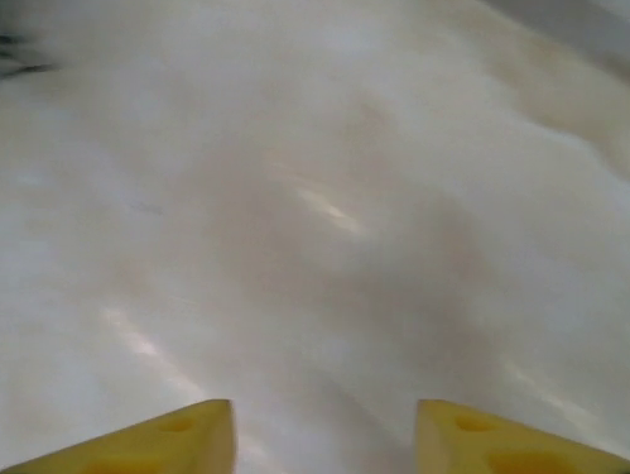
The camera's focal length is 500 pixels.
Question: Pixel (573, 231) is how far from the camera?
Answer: 0.127 m.

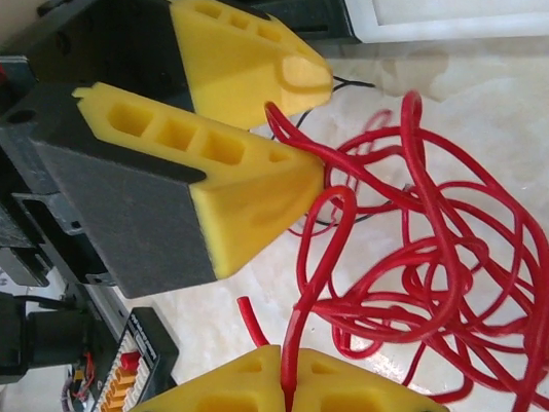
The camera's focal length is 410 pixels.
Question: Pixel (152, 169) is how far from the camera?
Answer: 0.089 m.

